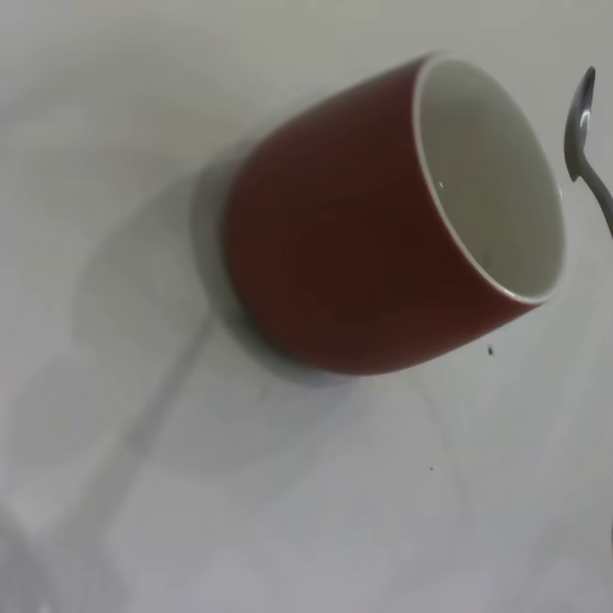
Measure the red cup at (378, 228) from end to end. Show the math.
Real size ≈ 11.4 cm
Opposite edges: (239, 293), (543, 153)
Size in the image = sqrt((543 - 239)^2 + (293 - 153)^2) = 335 px
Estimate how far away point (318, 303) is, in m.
0.241
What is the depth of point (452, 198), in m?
0.280
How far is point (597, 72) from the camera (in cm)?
58.6
